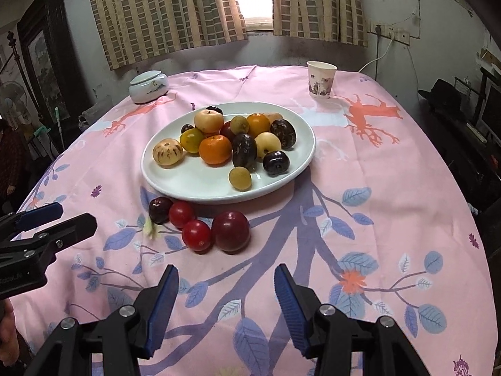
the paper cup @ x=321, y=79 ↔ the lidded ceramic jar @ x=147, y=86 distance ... 0.495 m
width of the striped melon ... 0.045 m
